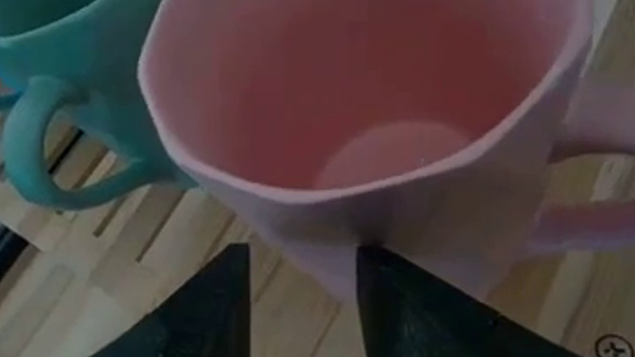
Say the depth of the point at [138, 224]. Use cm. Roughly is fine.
22 cm
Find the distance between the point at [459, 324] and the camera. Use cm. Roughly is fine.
7 cm
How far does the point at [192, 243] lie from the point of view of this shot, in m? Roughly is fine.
0.21 m
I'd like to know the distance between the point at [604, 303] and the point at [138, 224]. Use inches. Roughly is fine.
6 in
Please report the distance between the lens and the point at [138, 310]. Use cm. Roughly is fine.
20 cm
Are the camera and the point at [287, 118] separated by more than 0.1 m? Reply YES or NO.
YES
